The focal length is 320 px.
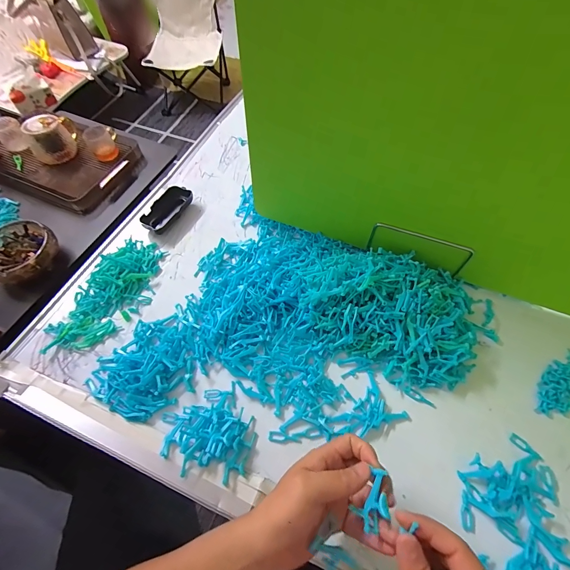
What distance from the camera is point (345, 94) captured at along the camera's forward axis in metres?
0.50

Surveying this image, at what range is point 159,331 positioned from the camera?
480 mm

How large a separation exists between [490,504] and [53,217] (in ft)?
3.34

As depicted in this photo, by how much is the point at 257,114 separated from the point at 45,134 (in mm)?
637

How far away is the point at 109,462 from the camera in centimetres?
54.7

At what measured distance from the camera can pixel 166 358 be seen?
1.455 feet

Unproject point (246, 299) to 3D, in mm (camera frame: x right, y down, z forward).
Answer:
(-59, 22, 486)

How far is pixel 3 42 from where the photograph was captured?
1.30 meters

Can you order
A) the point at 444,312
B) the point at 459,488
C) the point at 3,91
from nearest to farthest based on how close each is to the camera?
the point at 459,488
the point at 444,312
the point at 3,91

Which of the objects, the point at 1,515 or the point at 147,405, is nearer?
the point at 147,405

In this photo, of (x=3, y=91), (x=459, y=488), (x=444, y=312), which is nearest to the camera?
(x=459, y=488)

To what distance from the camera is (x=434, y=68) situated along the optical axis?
0.52 meters

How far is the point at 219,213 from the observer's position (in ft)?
2.01

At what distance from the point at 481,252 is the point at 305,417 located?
434mm

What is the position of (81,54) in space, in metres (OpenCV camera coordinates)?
(-0.834, -0.944, 1.307)

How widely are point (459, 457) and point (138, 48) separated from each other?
6.644ft

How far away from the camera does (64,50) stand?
53.46 inches

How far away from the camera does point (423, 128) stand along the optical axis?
0.55 metres

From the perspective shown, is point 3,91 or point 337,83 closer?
point 337,83

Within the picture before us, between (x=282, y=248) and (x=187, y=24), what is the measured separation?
1600 millimetres

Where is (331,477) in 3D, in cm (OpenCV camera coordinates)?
(4.2, 17.5, 29.1)

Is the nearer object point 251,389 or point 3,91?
point 251,389

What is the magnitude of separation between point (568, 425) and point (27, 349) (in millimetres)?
763
